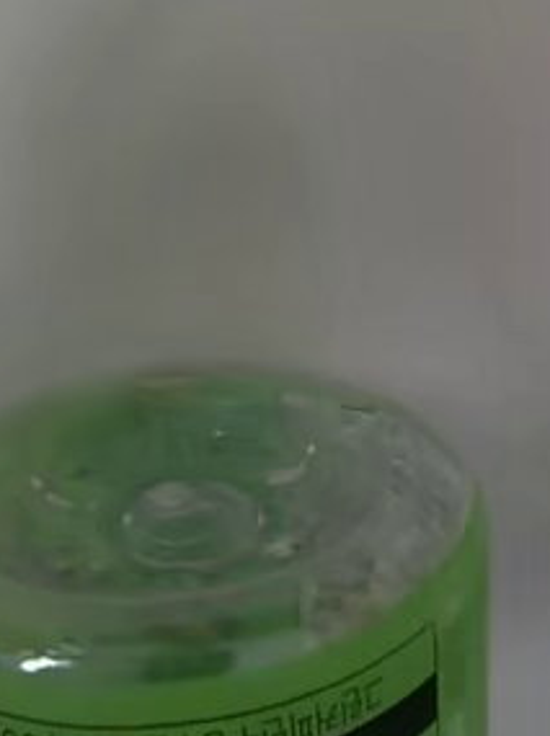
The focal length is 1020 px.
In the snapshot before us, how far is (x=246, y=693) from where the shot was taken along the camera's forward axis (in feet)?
0.259

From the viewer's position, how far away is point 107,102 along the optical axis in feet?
0.396

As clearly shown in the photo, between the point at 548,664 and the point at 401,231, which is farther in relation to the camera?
the point at 548,664

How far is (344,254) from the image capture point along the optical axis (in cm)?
13.1

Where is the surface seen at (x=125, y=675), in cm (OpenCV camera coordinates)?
(-1.1, 2.3, 7.9)

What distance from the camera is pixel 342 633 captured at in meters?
0.082

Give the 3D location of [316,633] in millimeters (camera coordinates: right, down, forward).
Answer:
(3, 21, 82)

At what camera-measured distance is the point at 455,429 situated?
143 millimetres

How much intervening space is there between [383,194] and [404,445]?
0.034m

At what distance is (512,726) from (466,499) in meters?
0.043

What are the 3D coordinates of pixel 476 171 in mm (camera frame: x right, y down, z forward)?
(26, -25, 129)

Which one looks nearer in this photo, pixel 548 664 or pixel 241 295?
pixel 241 295

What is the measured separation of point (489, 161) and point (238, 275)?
0.116 ft

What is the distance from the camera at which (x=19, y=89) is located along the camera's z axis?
0.119 metres

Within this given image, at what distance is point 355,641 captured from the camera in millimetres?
82

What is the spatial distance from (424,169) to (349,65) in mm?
16

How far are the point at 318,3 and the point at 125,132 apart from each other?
28 mm

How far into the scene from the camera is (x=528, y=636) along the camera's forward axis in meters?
0.157

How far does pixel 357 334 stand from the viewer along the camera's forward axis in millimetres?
136
